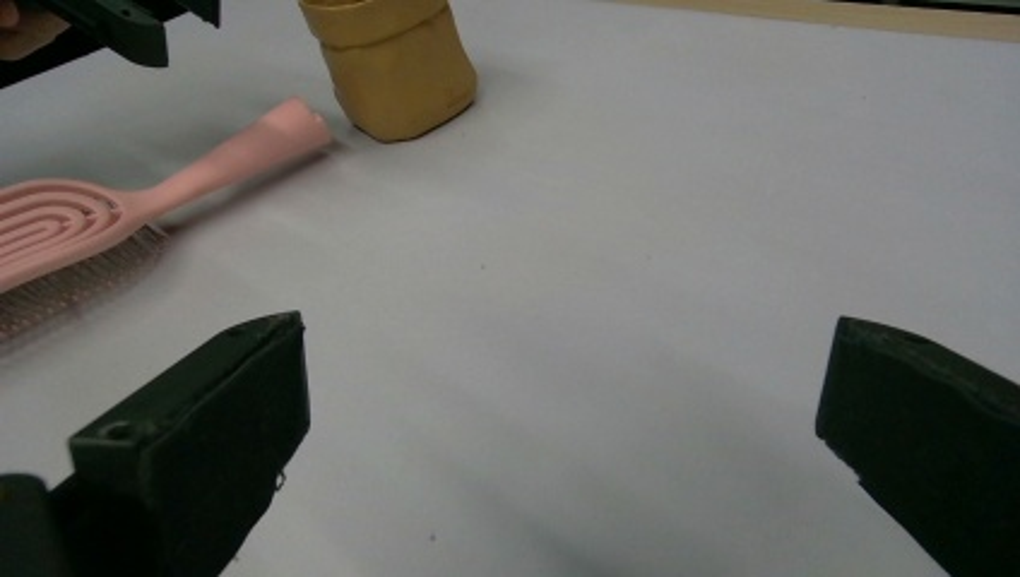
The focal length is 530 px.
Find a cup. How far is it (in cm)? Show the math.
Position in the image: (393, 61)
Edge pixels: (332, 79), (456, 29)
Size in pixels = √((456 - 332)² + (79 - 29)²) = 134 px
Physical size ≈ 7.5 cm
Distance from the camera = focal length × physical size / size in pixels = 530 × 7.5 / 134 = 29.7 cm
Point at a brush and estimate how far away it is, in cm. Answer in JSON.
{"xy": [85, 227], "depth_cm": 24.7}
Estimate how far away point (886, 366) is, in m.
0.07
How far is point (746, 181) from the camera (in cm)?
23.7
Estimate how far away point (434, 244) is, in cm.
24.3
